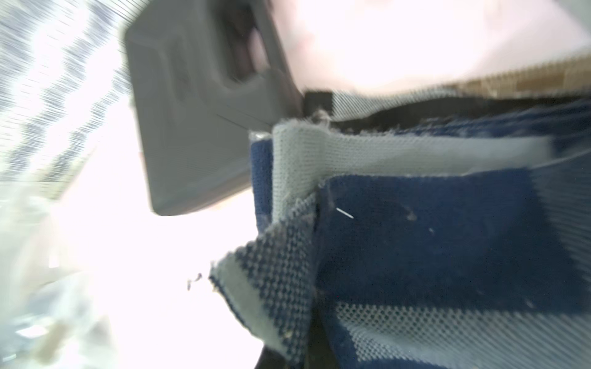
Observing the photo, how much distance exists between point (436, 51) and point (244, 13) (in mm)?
178

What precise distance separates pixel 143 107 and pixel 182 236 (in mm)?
160

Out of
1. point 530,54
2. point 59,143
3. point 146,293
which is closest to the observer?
point 530,54

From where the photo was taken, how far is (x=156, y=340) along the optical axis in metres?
0.308

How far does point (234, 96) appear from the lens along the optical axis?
174mm

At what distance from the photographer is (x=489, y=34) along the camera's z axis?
0.155m

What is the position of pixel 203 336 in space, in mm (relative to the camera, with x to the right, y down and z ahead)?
(-116, 189, 268)

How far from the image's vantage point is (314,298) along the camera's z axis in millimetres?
79

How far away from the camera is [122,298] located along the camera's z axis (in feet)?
1.139

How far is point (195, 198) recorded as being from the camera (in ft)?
0.672

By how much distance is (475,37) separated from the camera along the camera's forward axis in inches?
6.24

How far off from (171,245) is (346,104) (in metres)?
0.295

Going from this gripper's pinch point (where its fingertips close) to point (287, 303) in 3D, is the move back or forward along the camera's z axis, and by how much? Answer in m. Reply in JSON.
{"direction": "back", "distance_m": 0.033}

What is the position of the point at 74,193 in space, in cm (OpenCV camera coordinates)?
(-45.6, 2.5, 43.1)

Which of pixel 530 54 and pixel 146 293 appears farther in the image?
pixel 146 293

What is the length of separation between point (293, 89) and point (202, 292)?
25.9 cm

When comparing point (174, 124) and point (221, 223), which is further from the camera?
point (221, 223)

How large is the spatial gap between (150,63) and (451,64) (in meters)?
0.289

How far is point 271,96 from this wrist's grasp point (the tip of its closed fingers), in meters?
0.129

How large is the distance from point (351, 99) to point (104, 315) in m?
0.519

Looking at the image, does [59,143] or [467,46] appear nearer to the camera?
[467,46]

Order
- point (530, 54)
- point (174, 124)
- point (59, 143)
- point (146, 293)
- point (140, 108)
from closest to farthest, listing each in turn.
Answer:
point (530, 54) < point (174, 124) < point (140, 108) < point (146, 293) < point (59, 143)

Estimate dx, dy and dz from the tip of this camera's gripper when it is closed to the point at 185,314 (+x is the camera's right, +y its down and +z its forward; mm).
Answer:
(-148, 121, 188)

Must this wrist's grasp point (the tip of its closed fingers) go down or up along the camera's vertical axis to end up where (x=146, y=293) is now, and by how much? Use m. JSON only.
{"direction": "down", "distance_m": 0.112}

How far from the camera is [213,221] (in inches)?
10.45

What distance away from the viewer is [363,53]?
0.631ft

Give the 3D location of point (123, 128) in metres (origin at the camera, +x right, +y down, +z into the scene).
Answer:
(-0.296, -0.085, 0.361)
